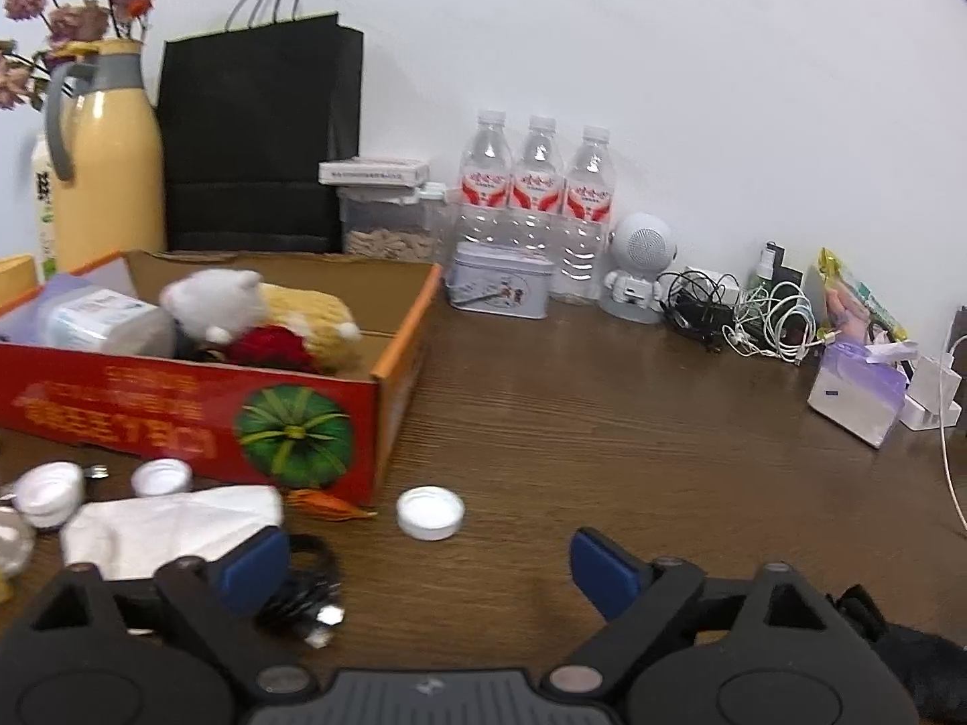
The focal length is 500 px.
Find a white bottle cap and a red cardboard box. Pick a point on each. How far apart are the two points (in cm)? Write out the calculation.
White bottle cap: pixel (429, 513), depth ≈ 22.8 cm
Red cardboard box: pixel (287, 429), depth ≈ 21.8 cm
Offset across the image ≈ 7.5 cm
Depth offset = 22.8 − 21.8 = 1.0 cm
Straight-line distance = √(offset across the image² + depth offset²) = √(7.5² + 1.0²) = 7.6 cm
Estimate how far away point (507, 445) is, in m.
0.30
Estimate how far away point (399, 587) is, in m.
0.20
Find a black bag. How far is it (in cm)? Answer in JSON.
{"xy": [257, 105], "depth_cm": 45.8}
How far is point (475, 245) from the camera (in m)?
0.54
